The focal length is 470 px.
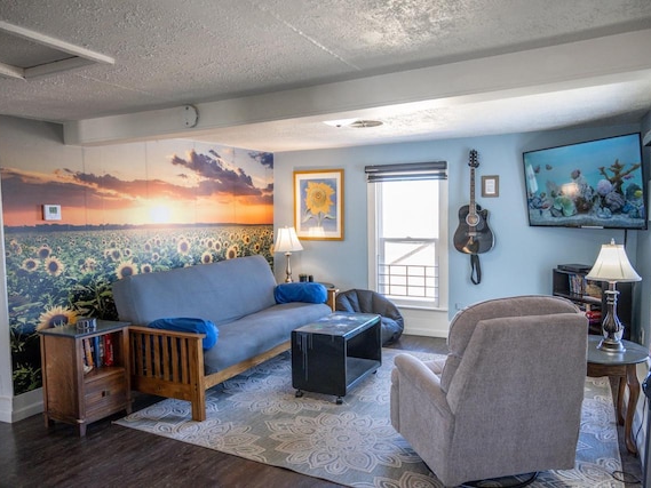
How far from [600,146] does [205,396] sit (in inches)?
150

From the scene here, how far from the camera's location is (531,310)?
2.22 meters

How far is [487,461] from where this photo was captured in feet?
7.43

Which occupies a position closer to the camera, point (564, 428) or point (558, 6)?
point (558, 6)

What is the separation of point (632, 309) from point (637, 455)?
176 centimetres

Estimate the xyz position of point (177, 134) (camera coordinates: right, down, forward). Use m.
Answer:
(-1.05, -0.78, 3.40)

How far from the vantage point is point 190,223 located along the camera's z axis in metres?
4.89

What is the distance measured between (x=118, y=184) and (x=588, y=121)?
13.9 ft

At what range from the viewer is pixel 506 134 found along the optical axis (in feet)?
16.0

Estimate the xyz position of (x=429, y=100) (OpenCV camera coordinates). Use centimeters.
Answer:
(56, -77, 252)

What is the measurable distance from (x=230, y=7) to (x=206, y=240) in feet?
11.8

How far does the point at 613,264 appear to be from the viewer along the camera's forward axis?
110 inches

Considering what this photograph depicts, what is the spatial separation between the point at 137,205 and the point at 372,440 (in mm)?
2895

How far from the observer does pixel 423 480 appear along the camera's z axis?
247cm

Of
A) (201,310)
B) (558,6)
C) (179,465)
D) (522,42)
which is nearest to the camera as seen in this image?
(558,6)

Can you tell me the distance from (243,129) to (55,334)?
1.87 meters

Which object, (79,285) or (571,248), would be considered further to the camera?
(571,248)

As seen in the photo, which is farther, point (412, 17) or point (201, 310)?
point (201, 310)

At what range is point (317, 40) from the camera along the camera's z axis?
2.07 metres

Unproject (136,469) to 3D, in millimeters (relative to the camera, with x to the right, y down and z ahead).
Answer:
(-1066, 1275, 2710)

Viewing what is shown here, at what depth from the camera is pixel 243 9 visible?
1.75 metres

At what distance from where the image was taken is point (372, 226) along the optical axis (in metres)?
5.67

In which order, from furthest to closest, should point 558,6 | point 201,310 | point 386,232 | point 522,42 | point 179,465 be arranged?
point 386,232, point 201,310, point 179,465, point 522,42, point 558,6
